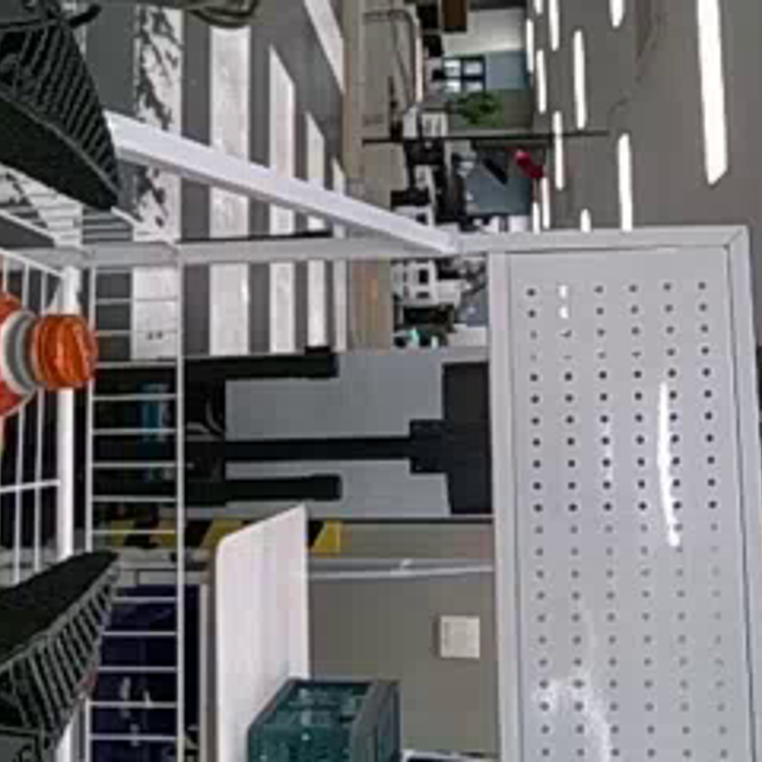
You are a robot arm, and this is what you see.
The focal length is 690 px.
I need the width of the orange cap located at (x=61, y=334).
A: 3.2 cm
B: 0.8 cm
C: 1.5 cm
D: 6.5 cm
A: 3.2 cm

